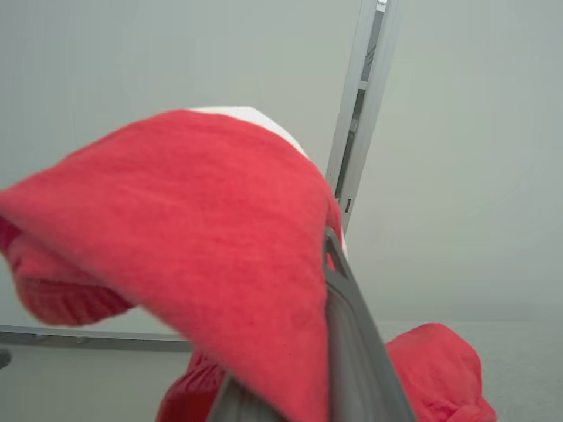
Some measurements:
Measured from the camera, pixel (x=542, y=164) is 27.3 in away.
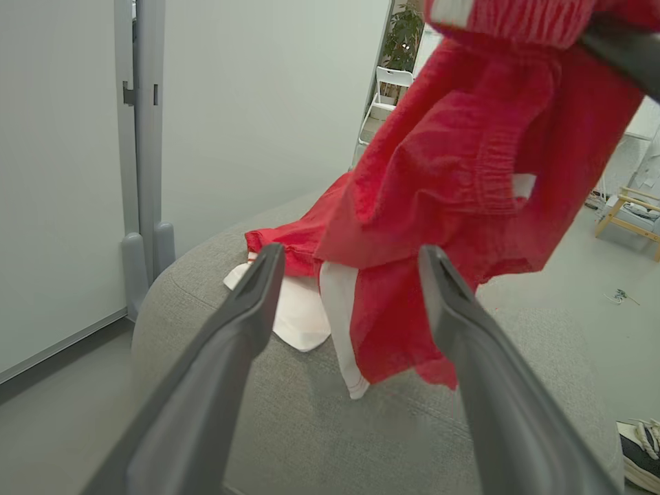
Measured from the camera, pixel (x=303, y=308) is 14.1 in away.
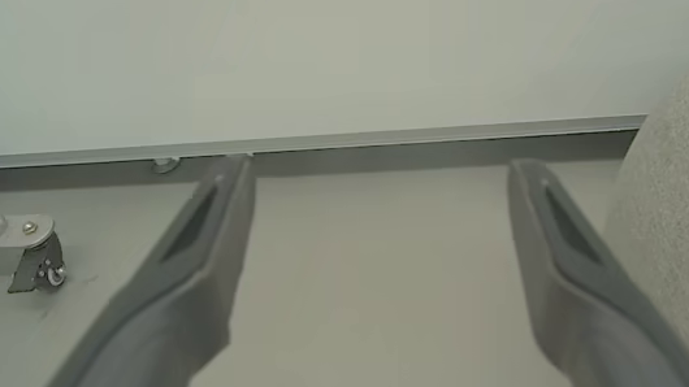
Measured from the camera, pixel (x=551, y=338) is 3.5 in away.
